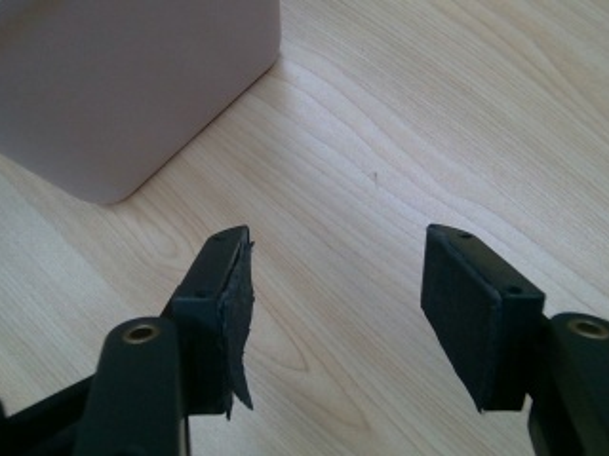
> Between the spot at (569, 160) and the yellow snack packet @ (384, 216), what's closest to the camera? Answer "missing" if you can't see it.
missing
> Give a pixel on a pink box, and its distance along the optical axis in centimetres. Answer "missing" if you can't see it.
(105, 86), 16 centimeters
> Not the pixel distance, the real one: how far is the spot at (92, 287) from the spot at (328, 103)? Round it.
16 centimeters
